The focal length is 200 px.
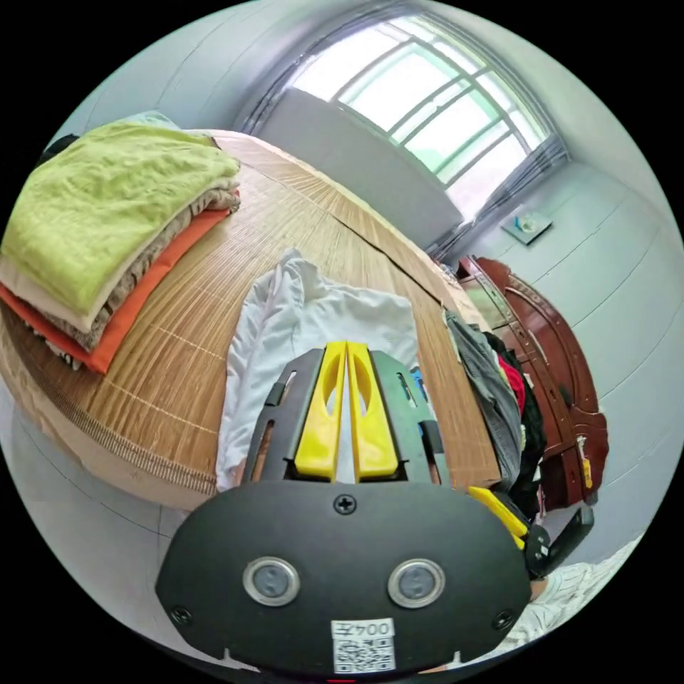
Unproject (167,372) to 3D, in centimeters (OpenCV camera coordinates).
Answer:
(-19.9, 2.7, 17.3)

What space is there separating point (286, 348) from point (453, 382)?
0.626m

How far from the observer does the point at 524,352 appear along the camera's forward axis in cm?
137.8

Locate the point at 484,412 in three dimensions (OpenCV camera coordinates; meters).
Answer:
(0.584, 0.263, 0.692)

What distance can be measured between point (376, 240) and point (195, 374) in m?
1.083

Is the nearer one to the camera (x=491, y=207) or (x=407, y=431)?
(x=407, y=431)

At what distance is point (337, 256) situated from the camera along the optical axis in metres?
0.600

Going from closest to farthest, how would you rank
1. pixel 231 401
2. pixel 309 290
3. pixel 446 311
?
pixel 231 401
pixel 309 290
pixel 446 311

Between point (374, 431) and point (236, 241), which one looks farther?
point (236, 241)

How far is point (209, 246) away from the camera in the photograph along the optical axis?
302 millimetres

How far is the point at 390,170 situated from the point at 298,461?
10.135 feet

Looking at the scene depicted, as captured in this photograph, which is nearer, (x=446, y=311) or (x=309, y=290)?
(x=309, y=290)

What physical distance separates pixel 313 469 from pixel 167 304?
0.290 metres

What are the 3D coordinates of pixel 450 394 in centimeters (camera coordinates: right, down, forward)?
(34.9, 14.7, 59.6)

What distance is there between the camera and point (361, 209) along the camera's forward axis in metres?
1.386

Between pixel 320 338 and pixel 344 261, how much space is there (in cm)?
38.7

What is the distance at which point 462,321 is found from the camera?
3.223 ft

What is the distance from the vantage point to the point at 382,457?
0.210ft

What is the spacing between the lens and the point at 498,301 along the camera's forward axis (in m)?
1.787

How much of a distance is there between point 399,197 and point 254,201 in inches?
102.09

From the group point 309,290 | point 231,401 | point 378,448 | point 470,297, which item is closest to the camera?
point 378,448

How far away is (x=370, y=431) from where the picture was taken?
0.073 m

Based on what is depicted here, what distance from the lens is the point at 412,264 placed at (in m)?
1.245
